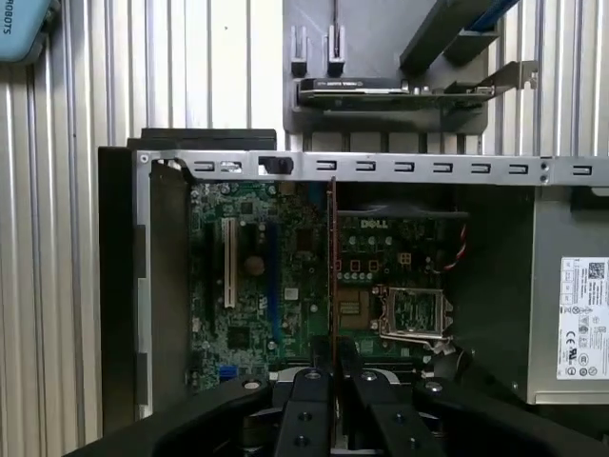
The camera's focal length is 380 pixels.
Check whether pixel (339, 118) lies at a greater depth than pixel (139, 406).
yes
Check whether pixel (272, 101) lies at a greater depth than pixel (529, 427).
yes
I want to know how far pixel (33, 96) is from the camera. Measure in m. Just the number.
0.374
